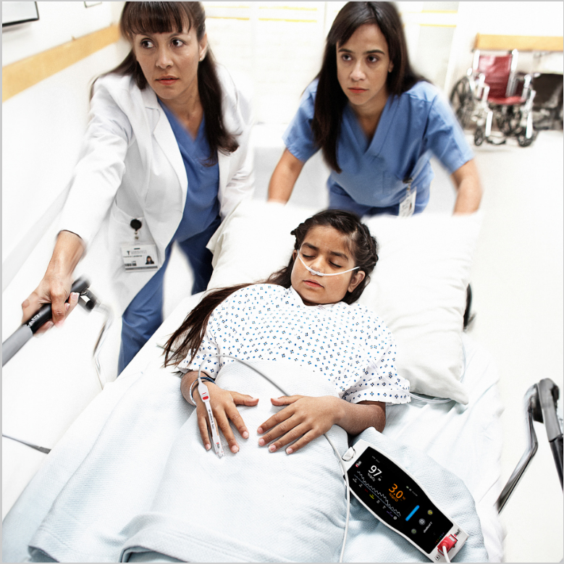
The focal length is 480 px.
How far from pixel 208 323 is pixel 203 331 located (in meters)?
0.02

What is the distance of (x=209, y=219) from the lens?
4.93 feet

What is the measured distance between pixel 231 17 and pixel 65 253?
2.49ft

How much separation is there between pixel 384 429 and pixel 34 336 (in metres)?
0.82

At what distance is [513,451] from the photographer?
5.18 ft

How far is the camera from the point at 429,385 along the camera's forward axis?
1.22 meters

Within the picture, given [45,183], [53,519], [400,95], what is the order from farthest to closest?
[400,95], [45,183], [53,519]

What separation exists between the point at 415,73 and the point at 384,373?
806 mm

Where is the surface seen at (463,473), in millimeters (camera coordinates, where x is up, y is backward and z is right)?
(-440, -1102, 418)

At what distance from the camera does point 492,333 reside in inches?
72.8

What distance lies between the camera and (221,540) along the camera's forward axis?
2.50 ft

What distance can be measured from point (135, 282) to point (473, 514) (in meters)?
1.07

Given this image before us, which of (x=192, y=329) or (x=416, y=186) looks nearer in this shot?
(x=192, y=329)

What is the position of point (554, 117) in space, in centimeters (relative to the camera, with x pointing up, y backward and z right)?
(59, -171, 97)

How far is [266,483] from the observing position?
2.75 ft

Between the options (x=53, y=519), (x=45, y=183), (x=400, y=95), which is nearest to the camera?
(x=53, y=519)

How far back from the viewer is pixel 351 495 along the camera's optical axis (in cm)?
97

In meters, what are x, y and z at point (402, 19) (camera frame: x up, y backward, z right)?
(0.65, -1.19, 0.30)

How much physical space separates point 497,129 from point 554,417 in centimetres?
88

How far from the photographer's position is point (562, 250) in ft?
6.64

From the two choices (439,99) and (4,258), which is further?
(439,99)

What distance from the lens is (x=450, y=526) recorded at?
0.89 m
